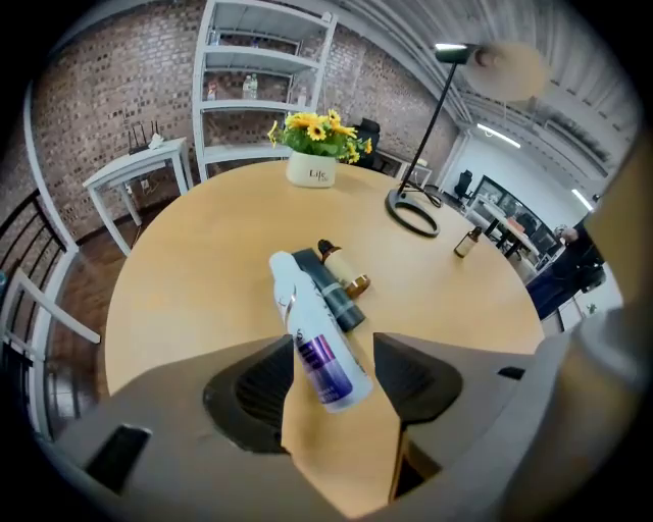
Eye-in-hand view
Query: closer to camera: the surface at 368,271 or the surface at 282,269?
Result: The surface at 282,269.
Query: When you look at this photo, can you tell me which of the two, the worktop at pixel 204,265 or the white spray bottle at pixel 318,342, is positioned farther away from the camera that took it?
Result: The worktop.
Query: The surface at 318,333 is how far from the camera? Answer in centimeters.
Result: 9.9 centimeters.
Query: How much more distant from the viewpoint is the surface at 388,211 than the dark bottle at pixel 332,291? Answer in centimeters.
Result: 21.2 centimeters.
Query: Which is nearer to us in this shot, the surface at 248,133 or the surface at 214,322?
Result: The surface at 214,322.
